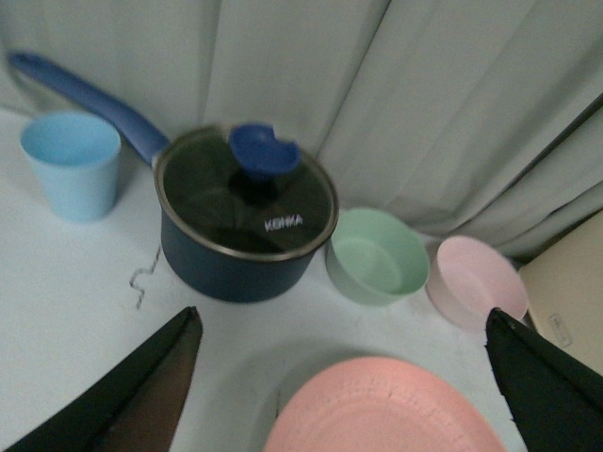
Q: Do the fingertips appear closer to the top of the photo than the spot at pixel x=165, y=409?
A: Yes
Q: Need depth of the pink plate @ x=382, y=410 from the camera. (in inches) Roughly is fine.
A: 13 inches
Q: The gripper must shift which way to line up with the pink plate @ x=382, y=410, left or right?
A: Right
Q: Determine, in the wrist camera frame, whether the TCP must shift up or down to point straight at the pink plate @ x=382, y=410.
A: Down
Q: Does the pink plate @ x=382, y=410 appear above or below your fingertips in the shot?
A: Below
